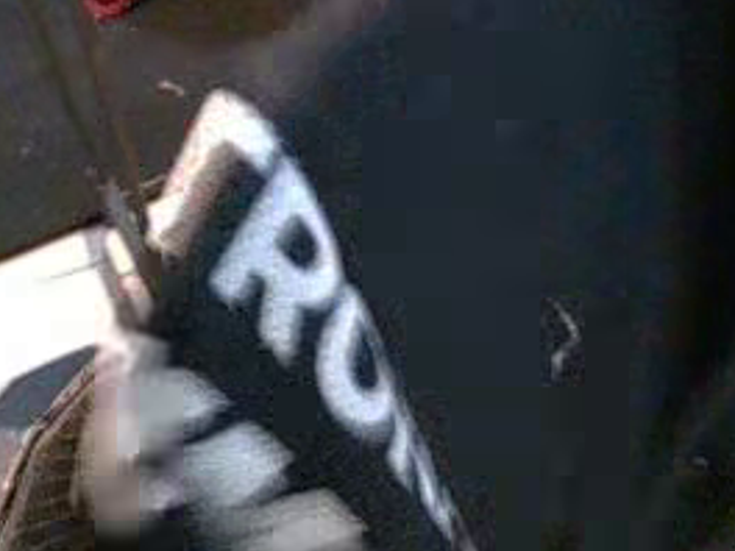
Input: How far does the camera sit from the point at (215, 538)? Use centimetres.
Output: 9.0
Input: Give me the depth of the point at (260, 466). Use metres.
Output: 0.090
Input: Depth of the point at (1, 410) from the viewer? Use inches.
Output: 3.4
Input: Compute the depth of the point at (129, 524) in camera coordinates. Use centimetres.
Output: 8.8
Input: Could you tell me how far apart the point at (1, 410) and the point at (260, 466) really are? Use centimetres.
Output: 2.0
